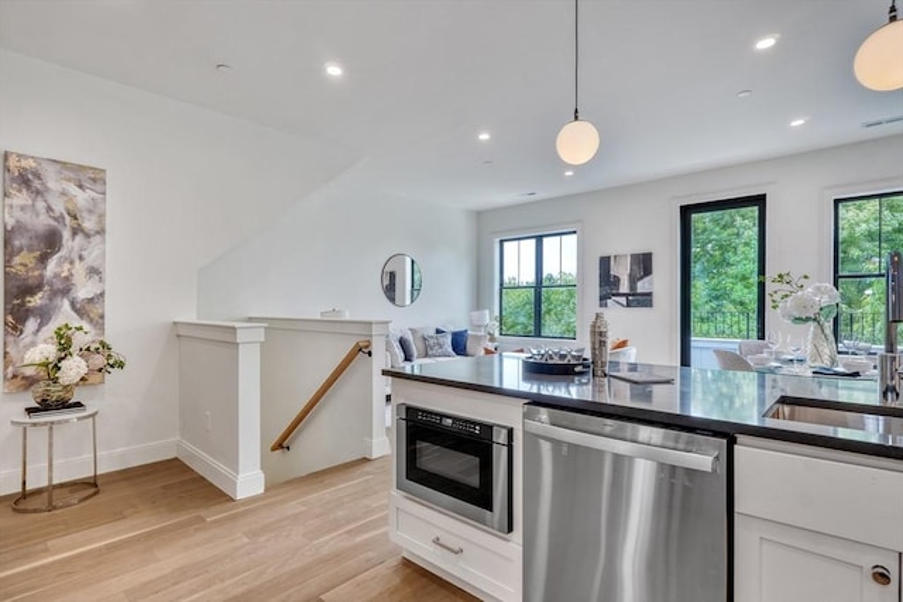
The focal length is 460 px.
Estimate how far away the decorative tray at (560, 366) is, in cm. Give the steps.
Opposite edges: (522, 366), (590, 366)
Real size ≈ 30.6 cm
Size in the image = 590 − 522 = 68 px
Depth = focal length × real size ÷ size in the image = 460 × 30.6 ÷ 68 = 207.0 cm
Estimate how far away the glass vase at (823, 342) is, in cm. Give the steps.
Opposite edges: (823, 322), (823, 366)
Real size ≈ 30.7 cm
Size in the image = 366 − 322 = 44 px
Depth = focal length × real size ÷ size in the image = 460 × 30.7 ÷ 44 = 321.0 cm
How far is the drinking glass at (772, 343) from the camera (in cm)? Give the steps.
Opposite edges: (777, 330), (771, 358)
Real size ≈ 25.2 cm
Size in the image = √((777 − 771)² + (358 − 330)²) = 29 px
Depth = focal length × real size ÷ size in the image = 460 × 25.2 ÷ 29 = 399.7 cm
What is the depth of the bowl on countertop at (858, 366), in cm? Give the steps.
Opposite edges: (839, 359), (874, 368)
Real size ≈ 25.3 cm
Size in the image = √((874 − 839)² + (368 − 359)²) = 36 px
Depth = focal length × real size ÷ size in the image = 460 × 25.3 ÷ 36 = 323.3 cm
